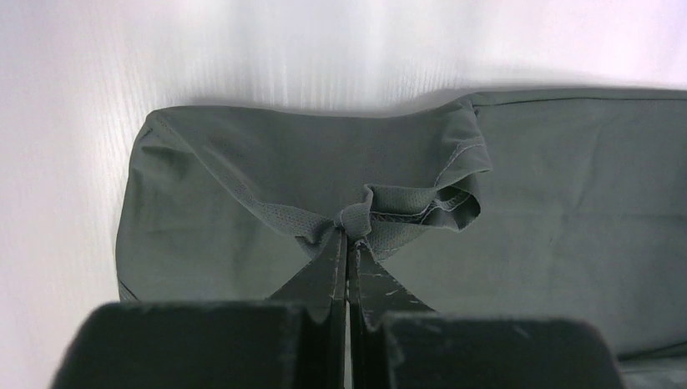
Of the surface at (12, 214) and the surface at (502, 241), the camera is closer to the surface at (12, 214).
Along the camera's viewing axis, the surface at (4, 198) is 210 mm out.
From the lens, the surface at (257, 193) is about 209 mm away.
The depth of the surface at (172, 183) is 219 mm.
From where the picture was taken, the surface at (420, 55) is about 220 mm away.
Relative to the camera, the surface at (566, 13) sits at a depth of 225 mm.
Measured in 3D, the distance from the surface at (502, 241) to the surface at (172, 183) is 235 mm.
